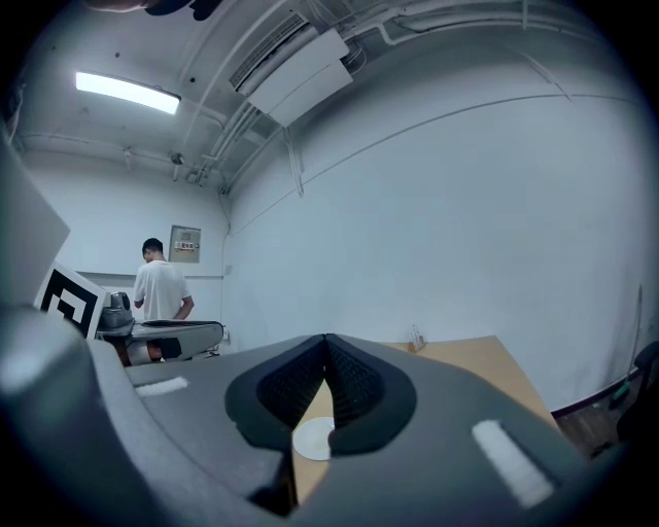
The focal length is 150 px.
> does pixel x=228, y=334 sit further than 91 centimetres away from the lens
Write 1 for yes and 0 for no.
1
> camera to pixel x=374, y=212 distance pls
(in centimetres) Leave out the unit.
93.7
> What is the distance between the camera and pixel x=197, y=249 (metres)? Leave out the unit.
1.862
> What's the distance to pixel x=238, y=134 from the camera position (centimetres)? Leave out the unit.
139.4
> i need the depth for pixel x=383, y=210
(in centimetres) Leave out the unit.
90.2
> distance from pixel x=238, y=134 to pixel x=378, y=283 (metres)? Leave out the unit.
2.173
